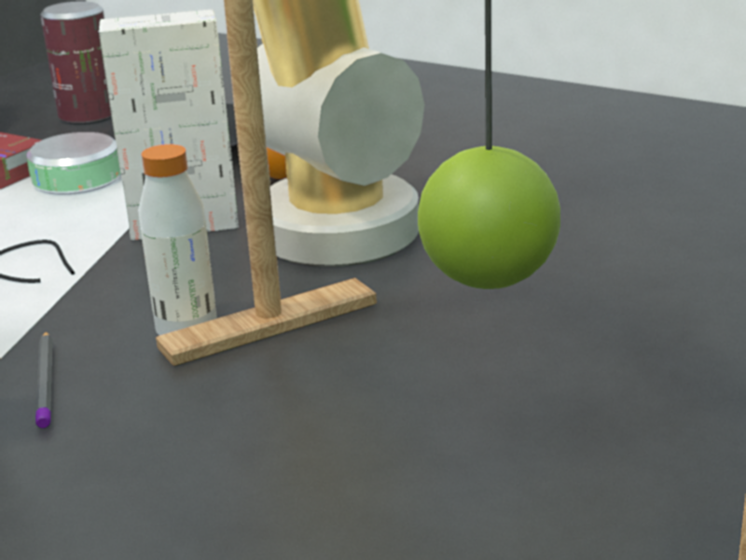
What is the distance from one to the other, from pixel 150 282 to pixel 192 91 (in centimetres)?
19.9

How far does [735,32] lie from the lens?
4.01 meters

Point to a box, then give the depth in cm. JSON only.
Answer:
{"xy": [170, 105], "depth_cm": 95.9}

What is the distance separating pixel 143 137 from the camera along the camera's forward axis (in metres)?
0.97

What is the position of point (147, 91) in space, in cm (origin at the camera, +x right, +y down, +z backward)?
(-18.1, -15.1, -95.1)

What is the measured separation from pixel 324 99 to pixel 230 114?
40.4 cm

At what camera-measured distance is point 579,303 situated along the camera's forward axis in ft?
2.83

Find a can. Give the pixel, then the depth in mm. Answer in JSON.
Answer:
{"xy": [74, 163], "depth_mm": 1090}

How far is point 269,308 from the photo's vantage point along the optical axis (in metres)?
0.83

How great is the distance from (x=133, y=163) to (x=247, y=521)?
41.7 centimetres

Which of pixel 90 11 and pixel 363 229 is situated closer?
pixel 363 229

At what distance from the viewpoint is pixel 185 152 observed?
2.628 feet

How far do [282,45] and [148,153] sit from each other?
0.485 feet

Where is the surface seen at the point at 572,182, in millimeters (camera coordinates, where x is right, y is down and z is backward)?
(181, -88, -1076)

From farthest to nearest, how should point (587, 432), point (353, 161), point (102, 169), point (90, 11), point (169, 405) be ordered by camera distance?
1. point (90, 11)
2. point (102, 169)
3. point (353, 161)
4. point (169, 405)
5. point (587, 432)

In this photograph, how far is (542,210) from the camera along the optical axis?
1.738 ft

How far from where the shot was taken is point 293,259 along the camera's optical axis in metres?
0.94

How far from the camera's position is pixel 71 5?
128.2 centimetres

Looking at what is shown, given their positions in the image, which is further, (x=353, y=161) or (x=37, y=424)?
(x=353, y=161)
